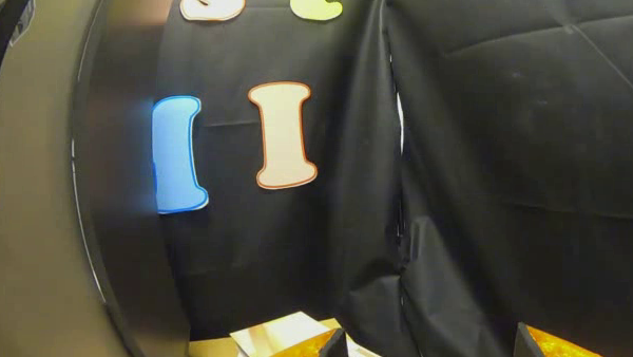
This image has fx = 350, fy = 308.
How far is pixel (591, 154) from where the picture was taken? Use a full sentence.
Looking through the camera, pixel (591, 154) is about 0.388 m away.

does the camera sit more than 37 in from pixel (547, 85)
No

